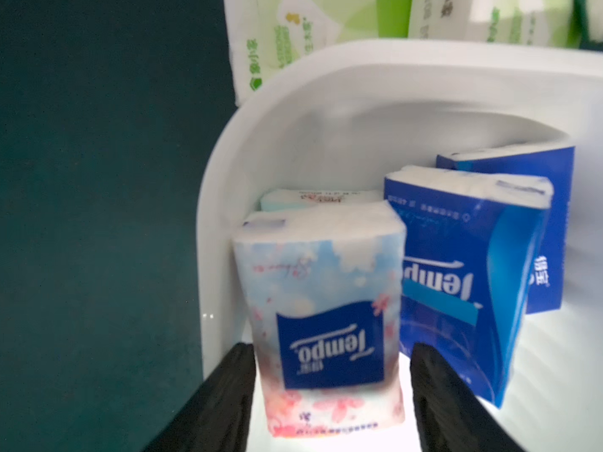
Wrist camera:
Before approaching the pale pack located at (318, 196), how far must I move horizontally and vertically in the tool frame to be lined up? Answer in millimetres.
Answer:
6 mm left and 40 mm up.
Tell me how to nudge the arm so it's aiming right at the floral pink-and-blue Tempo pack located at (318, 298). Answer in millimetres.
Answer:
5 mm left and 26 mm up.
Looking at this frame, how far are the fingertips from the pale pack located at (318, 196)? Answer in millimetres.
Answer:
55 mm.
